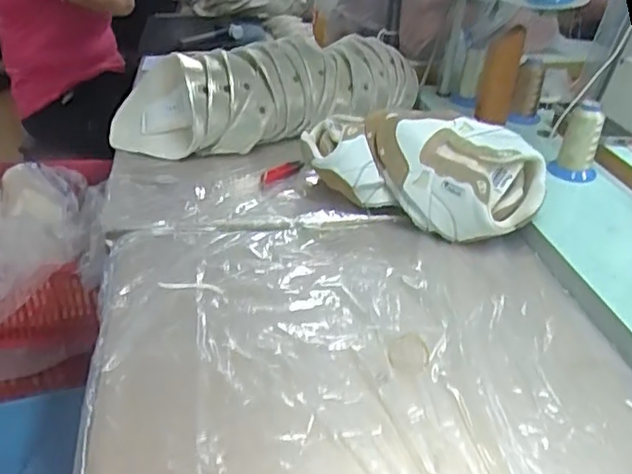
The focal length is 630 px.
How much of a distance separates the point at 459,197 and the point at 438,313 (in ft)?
0.586

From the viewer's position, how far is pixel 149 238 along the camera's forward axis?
798 millimetres

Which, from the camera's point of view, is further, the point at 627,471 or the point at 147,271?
the point at 147,271

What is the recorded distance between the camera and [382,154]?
33.73 inches

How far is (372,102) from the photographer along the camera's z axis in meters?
1.101

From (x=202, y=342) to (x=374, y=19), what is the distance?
937 mm

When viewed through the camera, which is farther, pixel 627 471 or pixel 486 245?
pixel 486 245

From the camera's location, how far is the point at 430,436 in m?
0.547

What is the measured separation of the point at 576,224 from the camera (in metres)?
0.983

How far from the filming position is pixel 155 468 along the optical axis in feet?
1.664

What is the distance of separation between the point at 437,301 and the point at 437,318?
32 mm

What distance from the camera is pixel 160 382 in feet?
1.947

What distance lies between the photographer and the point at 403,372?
2.029 ft

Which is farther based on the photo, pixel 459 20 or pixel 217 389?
pixel 459 20

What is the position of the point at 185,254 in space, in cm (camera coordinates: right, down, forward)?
(-16.1, 2.1, 77.5)

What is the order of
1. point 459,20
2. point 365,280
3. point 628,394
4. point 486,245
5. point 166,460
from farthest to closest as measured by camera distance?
1. point 459,20
2. point 486,245
3. point 365,280
4. point 628,394
5. point 166,460

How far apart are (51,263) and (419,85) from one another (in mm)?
741

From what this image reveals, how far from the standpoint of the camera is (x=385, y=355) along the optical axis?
2.091ft

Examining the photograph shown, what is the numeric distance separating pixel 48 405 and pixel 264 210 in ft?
1.330

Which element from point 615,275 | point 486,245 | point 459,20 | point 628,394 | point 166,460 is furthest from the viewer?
point 459,20

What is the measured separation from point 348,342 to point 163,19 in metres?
1.289

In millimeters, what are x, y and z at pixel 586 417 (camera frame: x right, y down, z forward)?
(247, 166, 572)

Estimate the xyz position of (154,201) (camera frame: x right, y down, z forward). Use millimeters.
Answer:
(-224, -49, 866)
